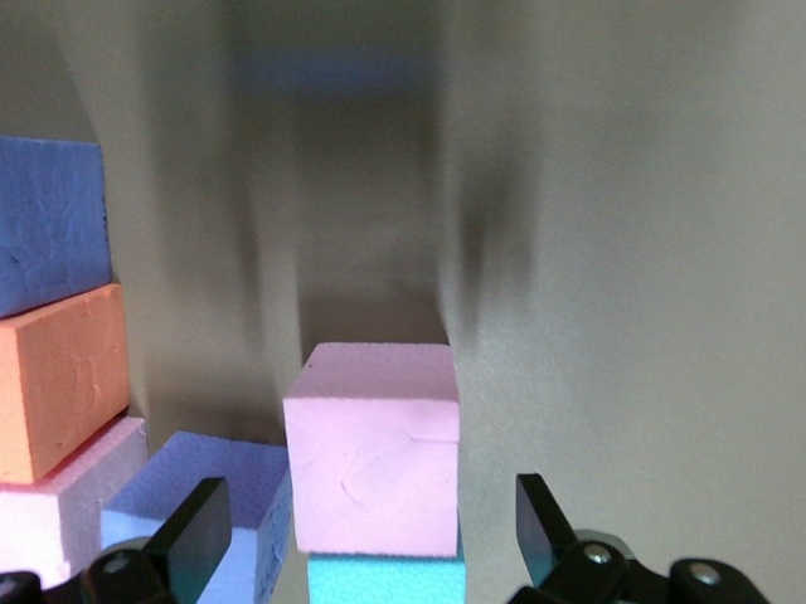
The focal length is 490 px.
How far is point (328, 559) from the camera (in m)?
0.171
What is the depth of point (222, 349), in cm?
22.4
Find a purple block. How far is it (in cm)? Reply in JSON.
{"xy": [217, 459], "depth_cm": 21.9}
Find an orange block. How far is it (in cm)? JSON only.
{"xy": [57, 378], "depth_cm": 18.3}
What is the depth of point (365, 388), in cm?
16.2
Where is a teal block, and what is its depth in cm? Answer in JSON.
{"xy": [384, 580], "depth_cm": 17.3}
